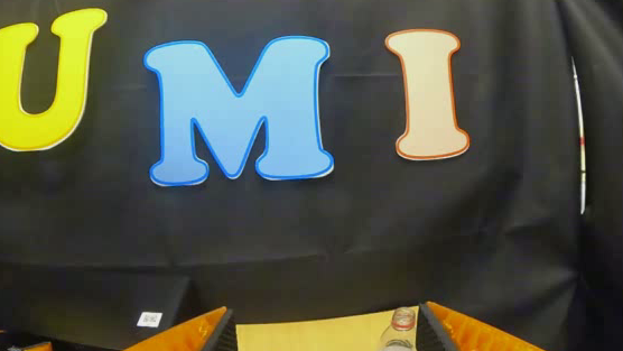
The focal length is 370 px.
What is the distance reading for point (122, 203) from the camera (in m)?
0.600

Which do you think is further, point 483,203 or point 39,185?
point 483,203

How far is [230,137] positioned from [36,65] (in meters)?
0.441

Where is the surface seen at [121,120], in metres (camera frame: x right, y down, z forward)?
(-0.342, -0.109, 0.575)

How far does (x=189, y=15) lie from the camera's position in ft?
1.859

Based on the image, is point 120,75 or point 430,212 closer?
point 120,75

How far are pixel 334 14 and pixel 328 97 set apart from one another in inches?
7.28

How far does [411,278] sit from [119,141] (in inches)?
26.20

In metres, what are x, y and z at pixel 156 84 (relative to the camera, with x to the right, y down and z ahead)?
(-0.276, -0.180, 0.576)

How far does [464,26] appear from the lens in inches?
26.06

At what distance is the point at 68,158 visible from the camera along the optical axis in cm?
56.6

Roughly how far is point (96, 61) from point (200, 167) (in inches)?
12.01

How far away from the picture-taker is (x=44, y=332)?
1.075 ft

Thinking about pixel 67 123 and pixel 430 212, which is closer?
pixel 67 123

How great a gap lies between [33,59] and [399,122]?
2.455 feet

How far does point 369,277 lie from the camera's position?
711mm

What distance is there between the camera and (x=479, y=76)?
68.2 cm

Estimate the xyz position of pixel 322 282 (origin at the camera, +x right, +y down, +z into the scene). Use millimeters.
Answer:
(21, 243, 695)

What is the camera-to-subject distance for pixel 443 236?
28.52 inches

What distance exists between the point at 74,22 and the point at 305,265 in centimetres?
70.9

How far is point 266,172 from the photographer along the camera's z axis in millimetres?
631
